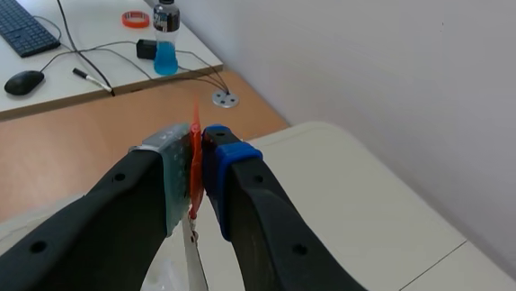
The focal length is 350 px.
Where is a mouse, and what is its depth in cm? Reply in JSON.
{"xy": [25, 81], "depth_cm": 87.0}
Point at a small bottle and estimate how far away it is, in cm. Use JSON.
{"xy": [167, 13], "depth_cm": 89.0}
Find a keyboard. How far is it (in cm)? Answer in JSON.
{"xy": [13, 22], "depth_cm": 108.2}
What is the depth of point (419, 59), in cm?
58.4
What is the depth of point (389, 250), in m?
0.430
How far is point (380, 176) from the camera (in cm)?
52.4
